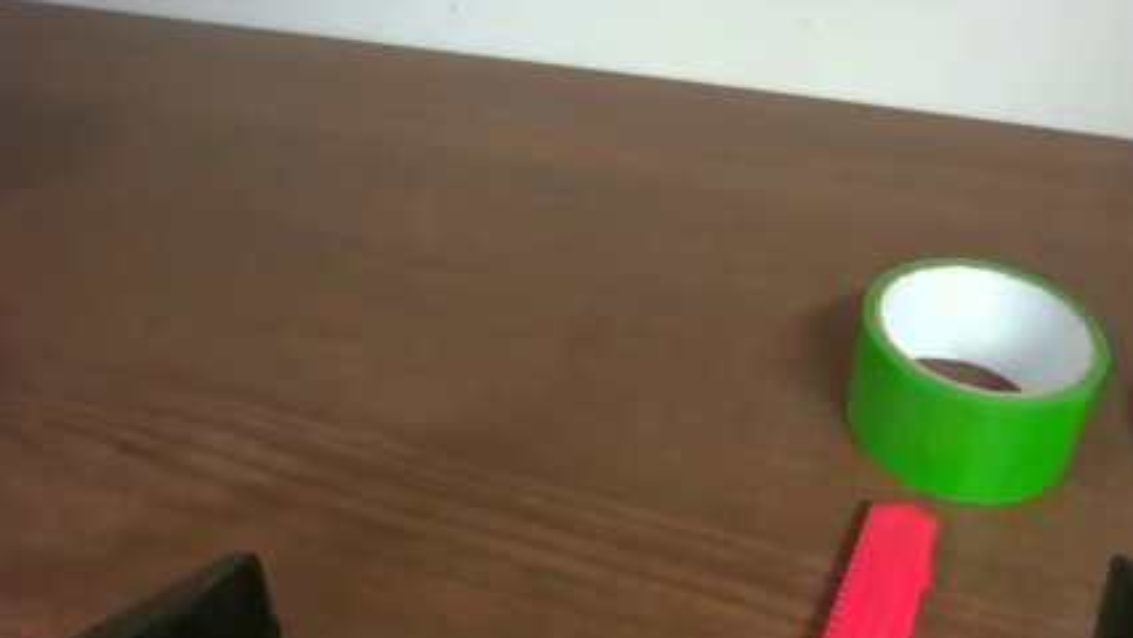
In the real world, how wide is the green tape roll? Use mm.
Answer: 81 mm
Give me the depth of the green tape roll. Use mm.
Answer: 302 mm
